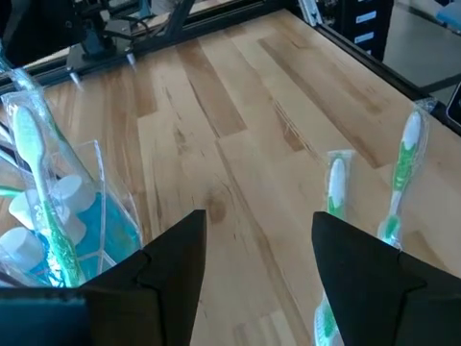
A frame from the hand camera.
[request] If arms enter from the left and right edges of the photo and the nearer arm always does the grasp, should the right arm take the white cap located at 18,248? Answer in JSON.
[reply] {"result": "no"}
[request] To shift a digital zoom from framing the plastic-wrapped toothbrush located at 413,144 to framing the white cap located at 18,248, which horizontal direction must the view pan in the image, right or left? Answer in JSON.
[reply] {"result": "left"}
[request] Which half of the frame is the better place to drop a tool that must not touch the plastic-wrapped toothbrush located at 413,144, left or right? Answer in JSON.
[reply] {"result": "left"}
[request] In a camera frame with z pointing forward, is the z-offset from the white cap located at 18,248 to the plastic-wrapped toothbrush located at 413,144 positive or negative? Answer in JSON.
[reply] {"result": "positive"}
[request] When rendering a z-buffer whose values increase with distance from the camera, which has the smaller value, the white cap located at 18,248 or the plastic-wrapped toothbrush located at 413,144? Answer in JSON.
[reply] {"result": "the white cap"}
